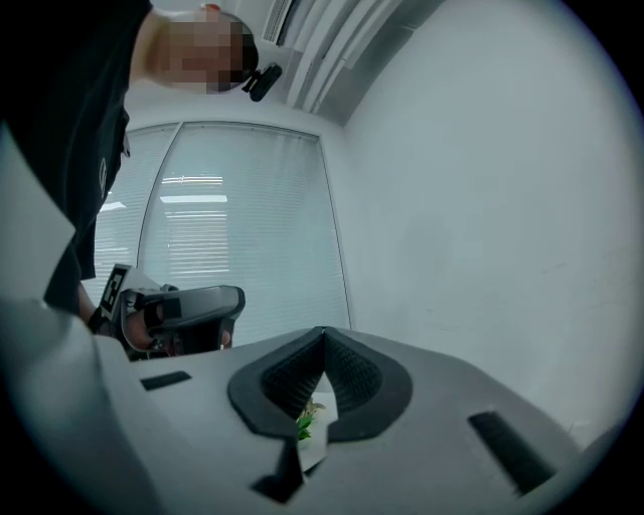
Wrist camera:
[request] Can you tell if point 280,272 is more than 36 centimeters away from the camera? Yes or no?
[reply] yes
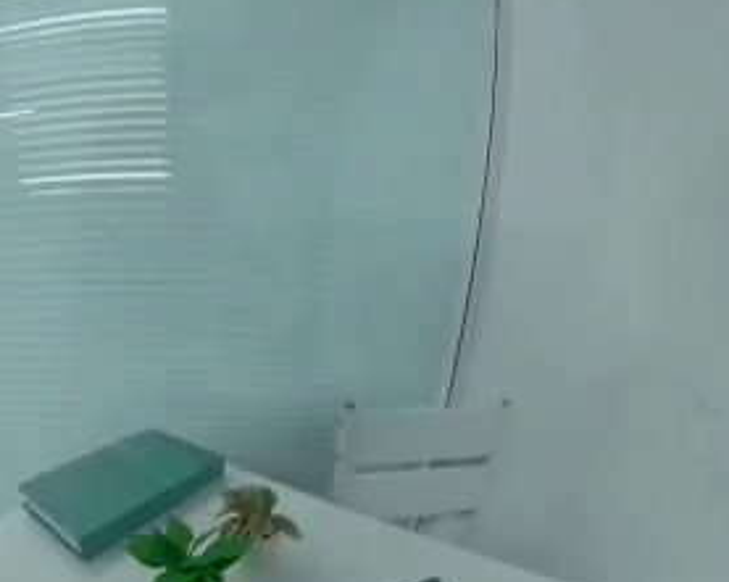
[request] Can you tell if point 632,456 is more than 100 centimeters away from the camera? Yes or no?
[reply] no
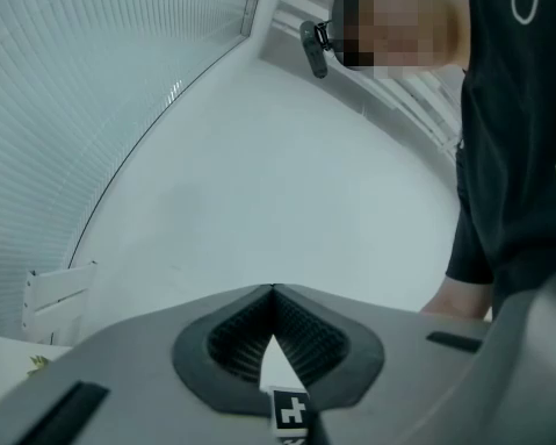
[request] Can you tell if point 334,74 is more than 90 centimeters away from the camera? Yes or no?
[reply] yes
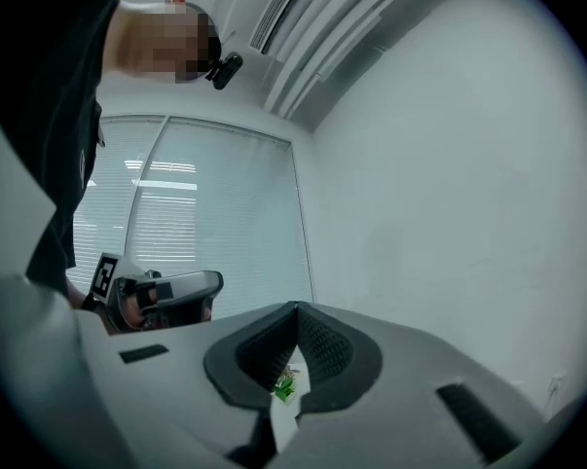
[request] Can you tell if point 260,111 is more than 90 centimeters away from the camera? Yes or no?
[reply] yes
